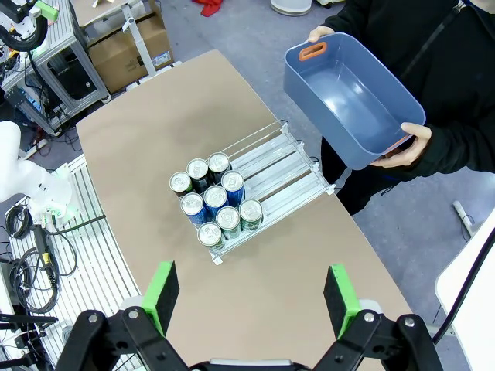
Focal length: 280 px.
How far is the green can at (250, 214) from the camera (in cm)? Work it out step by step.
Real span ≈ 4.8 cm
Edges: (240, 214), (262, 214)
Span in the image = 262 - 240 = 22 px
Depth = focal length · real span / span in the image = 280 · 4.8 / 22 = 61.1 cm
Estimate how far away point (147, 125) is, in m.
0.840
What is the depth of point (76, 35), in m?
1.316
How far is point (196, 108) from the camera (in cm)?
85.5
